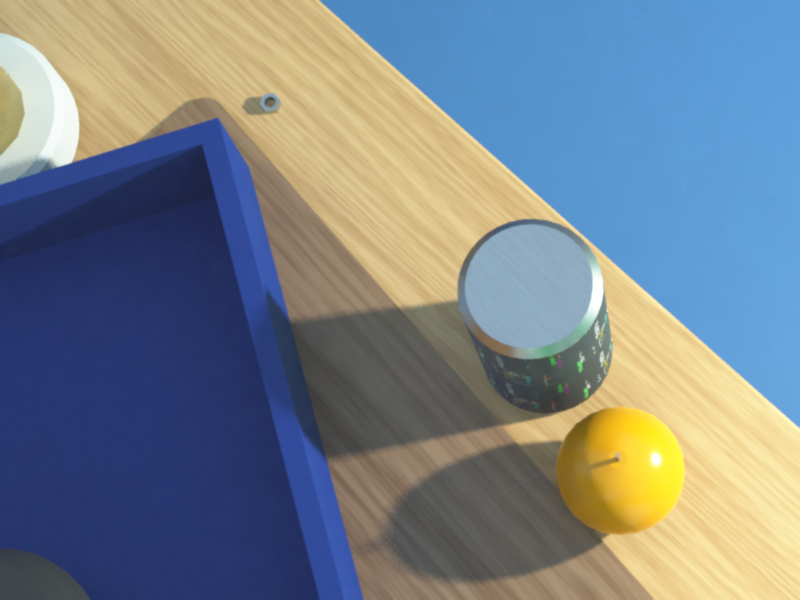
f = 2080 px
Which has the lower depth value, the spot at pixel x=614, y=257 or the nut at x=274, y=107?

The nut at x=274, y=107.

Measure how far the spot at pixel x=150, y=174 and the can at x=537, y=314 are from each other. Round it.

9 inches.

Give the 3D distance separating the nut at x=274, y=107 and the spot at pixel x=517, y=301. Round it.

9 inches.

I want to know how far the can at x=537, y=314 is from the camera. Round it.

37 inches.

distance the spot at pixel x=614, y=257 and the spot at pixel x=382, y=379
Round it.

27 inches.

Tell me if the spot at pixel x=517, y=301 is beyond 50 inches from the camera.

No.

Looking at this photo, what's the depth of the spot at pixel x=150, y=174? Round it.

41 inches.

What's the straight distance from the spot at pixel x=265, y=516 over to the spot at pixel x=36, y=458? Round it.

5 inches.

